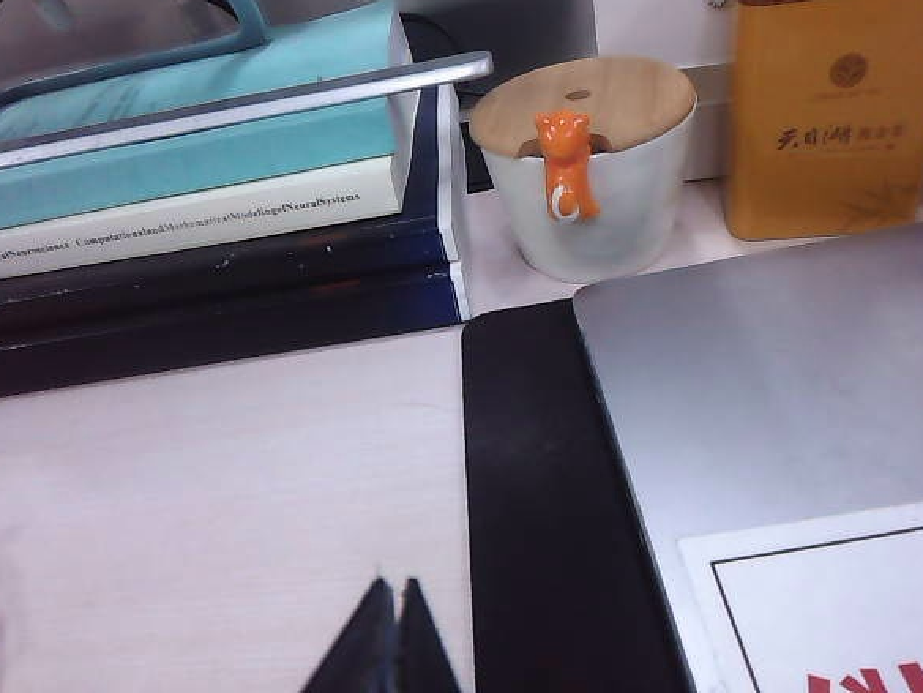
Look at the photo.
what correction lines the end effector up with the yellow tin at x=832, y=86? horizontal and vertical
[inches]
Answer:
Right: 6.2 inches, then up: 0.1 inches
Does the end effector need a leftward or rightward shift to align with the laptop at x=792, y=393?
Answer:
Right
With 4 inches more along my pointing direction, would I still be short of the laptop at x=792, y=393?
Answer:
Yes
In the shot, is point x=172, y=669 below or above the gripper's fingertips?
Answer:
Below
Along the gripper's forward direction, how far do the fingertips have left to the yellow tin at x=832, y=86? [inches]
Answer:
10.0 inches
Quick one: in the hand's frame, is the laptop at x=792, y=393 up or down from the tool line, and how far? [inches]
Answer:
Down: 2.8 inches
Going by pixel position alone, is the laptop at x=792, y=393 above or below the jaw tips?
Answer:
Above
